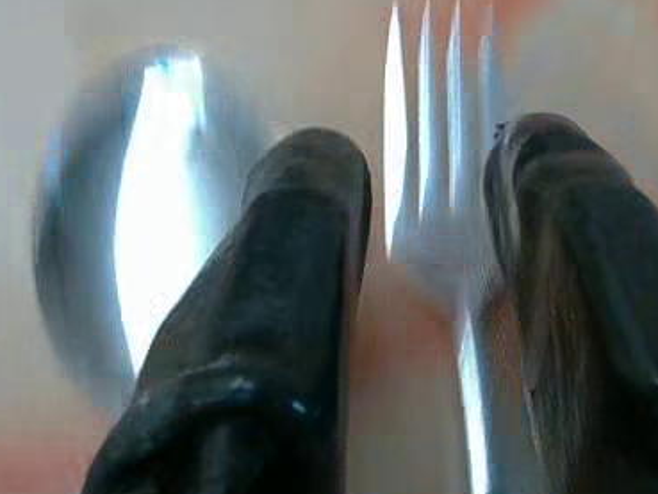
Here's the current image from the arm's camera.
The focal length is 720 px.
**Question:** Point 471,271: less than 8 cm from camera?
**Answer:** No

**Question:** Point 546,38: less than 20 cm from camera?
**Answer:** Yes

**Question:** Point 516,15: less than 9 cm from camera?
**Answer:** No

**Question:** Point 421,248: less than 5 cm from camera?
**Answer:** No

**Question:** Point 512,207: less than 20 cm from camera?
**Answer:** Yes

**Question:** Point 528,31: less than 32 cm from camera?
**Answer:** Yes

